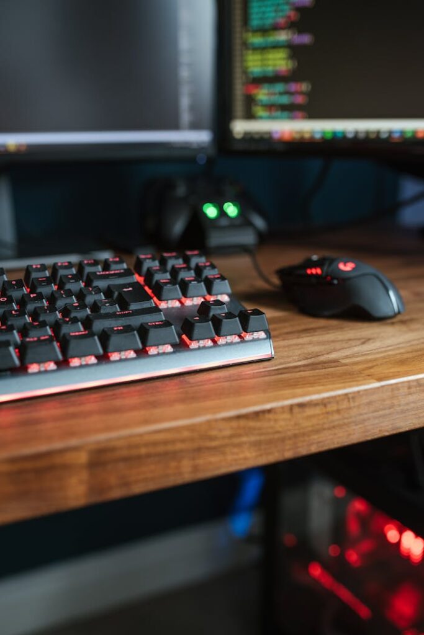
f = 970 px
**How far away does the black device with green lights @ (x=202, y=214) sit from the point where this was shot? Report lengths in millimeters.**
approximately 1047 mm

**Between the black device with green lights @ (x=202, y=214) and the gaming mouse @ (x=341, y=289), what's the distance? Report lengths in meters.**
approximately 0.284 m

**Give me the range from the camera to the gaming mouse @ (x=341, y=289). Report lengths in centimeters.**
approximately 80.4 cm

